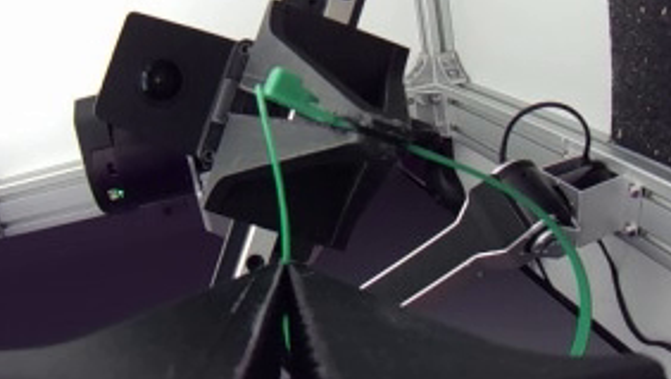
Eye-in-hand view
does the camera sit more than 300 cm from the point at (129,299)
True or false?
false
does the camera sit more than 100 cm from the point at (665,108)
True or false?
false
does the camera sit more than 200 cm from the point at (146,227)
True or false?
true
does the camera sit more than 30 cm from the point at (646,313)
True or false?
true
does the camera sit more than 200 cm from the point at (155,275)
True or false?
true
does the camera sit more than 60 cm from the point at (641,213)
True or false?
false
